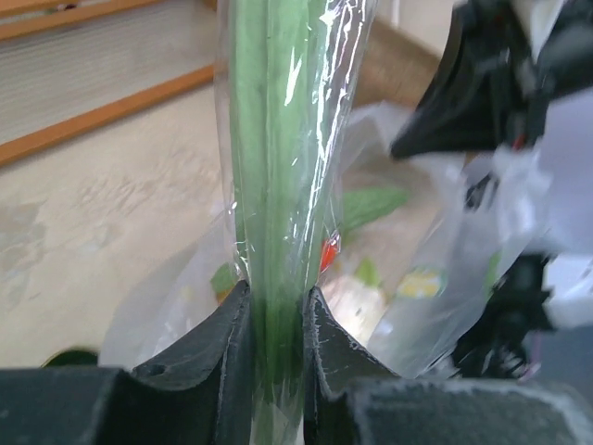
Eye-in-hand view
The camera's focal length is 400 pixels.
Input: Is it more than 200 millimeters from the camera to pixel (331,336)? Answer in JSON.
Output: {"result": false}
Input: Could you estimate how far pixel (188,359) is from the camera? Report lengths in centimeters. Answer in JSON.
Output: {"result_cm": 7.9}
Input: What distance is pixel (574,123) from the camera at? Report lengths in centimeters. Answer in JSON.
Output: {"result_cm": 57.9}
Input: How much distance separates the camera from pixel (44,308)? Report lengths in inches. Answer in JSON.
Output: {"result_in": 15.7}
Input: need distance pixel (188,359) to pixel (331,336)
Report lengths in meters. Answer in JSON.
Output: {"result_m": 0.032}
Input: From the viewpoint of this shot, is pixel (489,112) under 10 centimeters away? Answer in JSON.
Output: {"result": false}
